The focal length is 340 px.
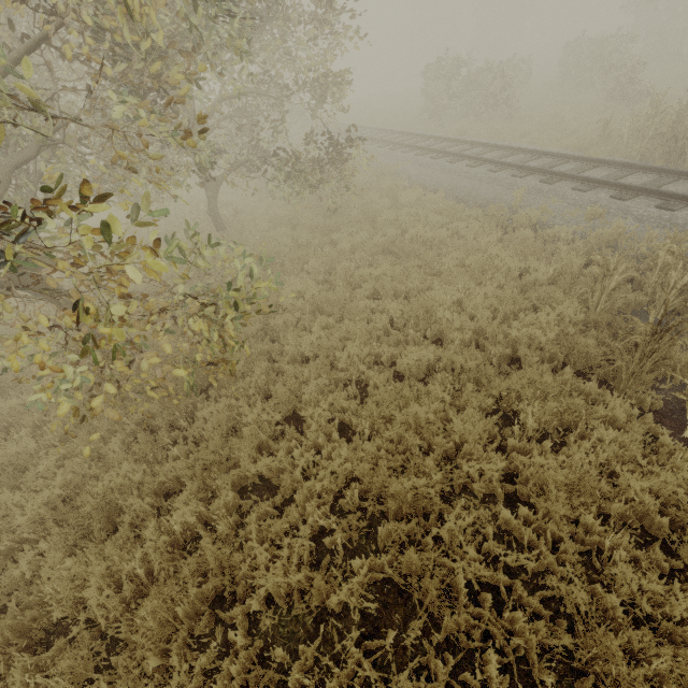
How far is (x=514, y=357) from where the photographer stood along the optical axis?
585 cm

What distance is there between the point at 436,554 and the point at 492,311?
14.7 ft

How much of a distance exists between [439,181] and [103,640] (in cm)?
1356

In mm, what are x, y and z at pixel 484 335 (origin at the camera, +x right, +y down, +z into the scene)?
(2538, -146, 6223)

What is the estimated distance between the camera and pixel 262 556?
3758 millimetres

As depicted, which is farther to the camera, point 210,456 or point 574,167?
point 574,167

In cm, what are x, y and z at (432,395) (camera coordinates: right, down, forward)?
(121, 70, 469)

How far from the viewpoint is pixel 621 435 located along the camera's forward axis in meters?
4.14

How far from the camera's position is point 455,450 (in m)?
4.58

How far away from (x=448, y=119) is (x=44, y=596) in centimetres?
2547

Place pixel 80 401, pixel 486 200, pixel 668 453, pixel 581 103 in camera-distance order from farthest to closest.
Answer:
pixel 581 103 > pixel 486 200 > pixel 80 401 > pixel 668 453

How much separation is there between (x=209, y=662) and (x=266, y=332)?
5.25 m

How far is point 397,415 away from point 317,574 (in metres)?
2.00

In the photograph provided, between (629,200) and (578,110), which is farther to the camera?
(578,110)

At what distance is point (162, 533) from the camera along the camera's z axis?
13.4ft

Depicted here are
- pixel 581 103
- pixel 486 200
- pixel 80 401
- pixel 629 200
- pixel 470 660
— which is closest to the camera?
pixel 470 660

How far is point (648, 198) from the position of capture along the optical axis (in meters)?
8.23

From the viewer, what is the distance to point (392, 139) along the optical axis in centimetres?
1764

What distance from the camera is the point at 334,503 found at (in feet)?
14.5

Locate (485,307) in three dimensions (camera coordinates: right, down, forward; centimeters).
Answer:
(263, -67, 641)

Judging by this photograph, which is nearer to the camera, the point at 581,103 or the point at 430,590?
the point at 430,590

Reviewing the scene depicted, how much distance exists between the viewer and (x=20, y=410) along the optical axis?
6.03m

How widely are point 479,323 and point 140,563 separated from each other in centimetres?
591
